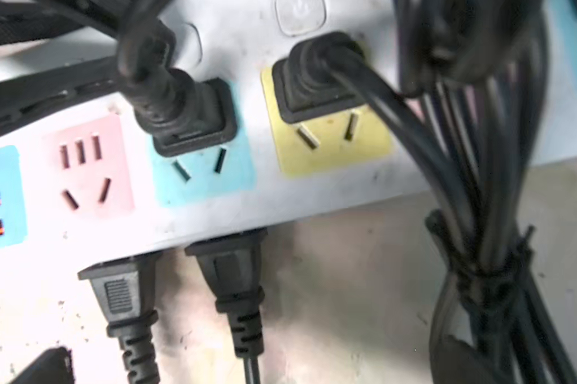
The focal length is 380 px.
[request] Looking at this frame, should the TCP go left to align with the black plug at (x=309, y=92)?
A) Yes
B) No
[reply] B)
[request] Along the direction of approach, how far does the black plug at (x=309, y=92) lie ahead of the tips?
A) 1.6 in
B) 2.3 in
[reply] A)
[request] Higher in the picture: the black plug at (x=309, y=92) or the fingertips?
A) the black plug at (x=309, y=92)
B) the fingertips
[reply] A)
